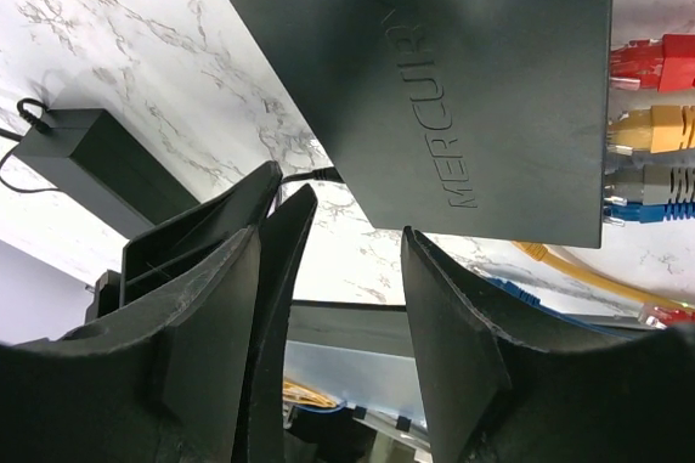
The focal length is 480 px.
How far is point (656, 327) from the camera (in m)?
0.281
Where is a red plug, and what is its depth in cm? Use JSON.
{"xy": [678, 62], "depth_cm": 12.1}
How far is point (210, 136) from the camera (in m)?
0.265
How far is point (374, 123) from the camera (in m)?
0.168
